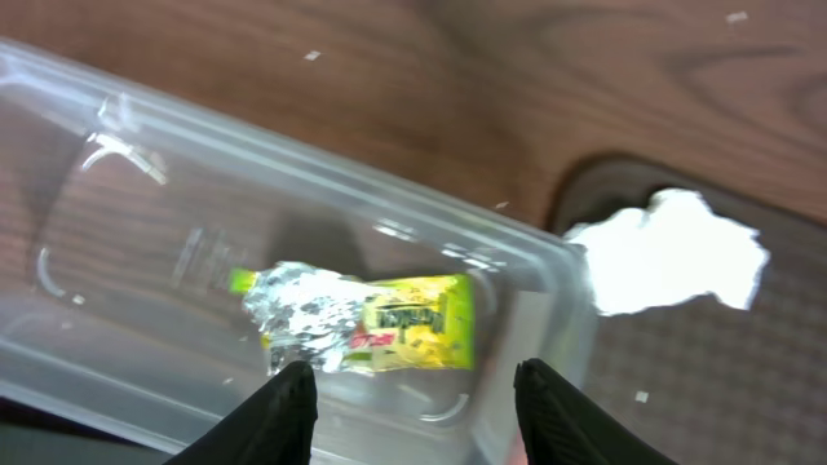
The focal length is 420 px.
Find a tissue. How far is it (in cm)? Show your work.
Location: (669, 252)
Edges: (664, 190), (669, 305)
Apparent size = √((669 - 664)² + (305 - 190)²) = 115 px
True size ≈ 7.6 cm
Depth = focal length × true size / apparent size = 420 × 7.6 / 115 = 27.8 cm
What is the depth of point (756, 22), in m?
0.31
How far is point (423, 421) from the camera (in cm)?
26.1
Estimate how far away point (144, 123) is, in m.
0.26
